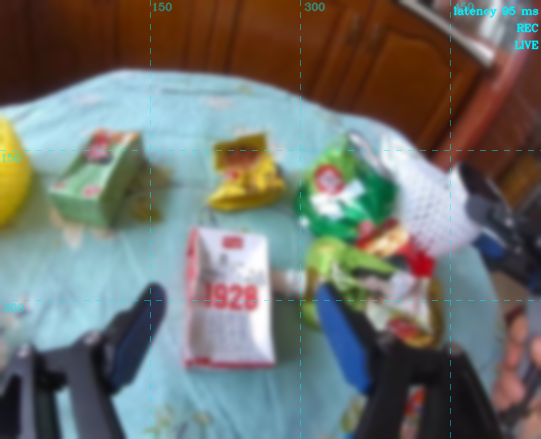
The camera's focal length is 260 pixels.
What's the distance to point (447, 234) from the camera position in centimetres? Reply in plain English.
I'd say 16.2 centimetres.
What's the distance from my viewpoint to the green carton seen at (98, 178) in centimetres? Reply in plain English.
It's about 15.3 centimetres away.
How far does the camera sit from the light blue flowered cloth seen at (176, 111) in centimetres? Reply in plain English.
Roughly 27.4 centimetres from the viewpoint.
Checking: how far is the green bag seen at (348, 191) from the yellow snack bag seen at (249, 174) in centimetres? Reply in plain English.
Approximately 7.9 centimetres.
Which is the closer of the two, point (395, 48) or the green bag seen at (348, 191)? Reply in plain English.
It looks like the green bag seen at (348, 191) is nearer.
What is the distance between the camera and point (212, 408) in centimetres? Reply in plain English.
Point (212, 408) sits about 11.8 centimetres away.
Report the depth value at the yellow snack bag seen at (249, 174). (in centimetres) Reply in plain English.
Somewhere near 20.0 centimetres.
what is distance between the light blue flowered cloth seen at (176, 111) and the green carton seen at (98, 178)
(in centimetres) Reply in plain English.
Straight line: 15.7 centimetres.
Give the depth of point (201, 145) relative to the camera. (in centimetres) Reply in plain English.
Roughly 24.8 centimetres from the viewpoint.
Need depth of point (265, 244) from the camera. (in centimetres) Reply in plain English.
I'd estimate 16.4 centimetres.
